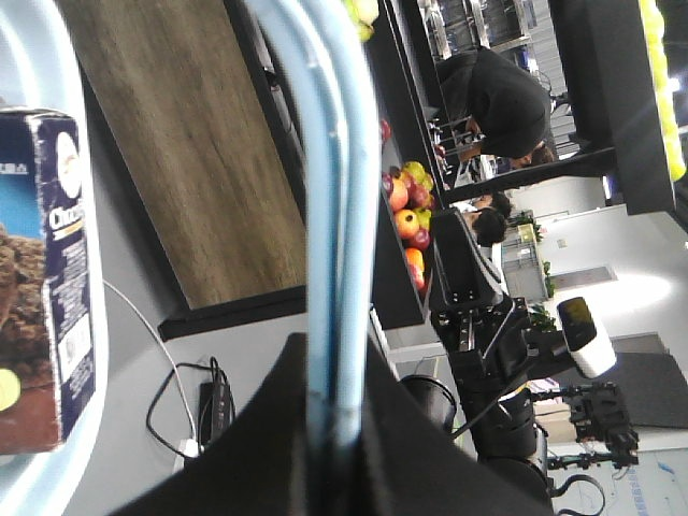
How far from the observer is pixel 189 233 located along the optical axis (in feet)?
4.43

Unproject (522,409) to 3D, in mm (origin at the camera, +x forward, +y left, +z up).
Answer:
(428, -154, -140)

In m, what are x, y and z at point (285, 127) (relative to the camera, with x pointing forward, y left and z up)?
(1.172, 0.100, 0.238)

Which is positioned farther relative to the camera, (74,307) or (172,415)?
(172,415)

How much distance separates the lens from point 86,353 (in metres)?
0.21

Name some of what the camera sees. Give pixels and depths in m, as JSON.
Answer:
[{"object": "cookies", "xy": [43, 302], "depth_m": 0.186}, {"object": "person", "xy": [500, 102], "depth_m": 2.687}]

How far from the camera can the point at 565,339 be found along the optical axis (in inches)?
15.59

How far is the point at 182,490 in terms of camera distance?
6.4cm

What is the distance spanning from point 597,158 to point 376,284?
88.7 centimetres

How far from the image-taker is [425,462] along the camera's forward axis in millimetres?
72

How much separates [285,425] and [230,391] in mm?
1725

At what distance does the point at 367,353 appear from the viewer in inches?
4.33

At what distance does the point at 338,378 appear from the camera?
8.4 centimetres

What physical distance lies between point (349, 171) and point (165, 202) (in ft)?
4.35

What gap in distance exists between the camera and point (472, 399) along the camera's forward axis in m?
0.43

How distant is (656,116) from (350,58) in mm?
1353

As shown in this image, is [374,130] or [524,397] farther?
[524,397]

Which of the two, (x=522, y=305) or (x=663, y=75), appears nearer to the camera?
(x=522, y=305)
